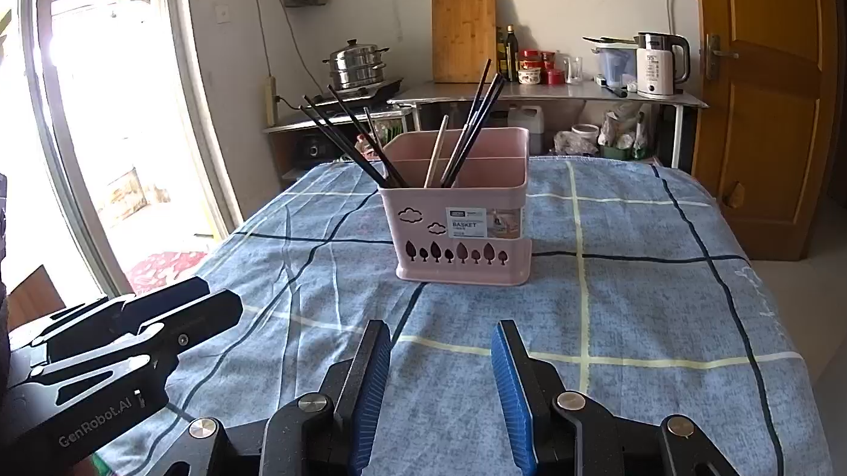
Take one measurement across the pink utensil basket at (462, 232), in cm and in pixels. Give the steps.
True span ~ 13.8 cm
Edges: (385, 210), (524, 206)
Apparent span = sqrt((524 - 385)**2 + (210 - 206)**2) = 139 px
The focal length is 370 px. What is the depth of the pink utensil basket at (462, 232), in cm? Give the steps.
Distance from the camera = focal length * true span / apparent span = 370 * 13.8 / 139 = 36.7 cm
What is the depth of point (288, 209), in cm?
61.8
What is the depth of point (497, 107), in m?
1.621
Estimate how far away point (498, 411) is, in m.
0.250
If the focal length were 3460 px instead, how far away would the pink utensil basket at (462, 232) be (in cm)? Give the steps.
Distance from the camera = focal length * true span / apparent span = 3460 * 13.8 / 139 = 343.5 cm
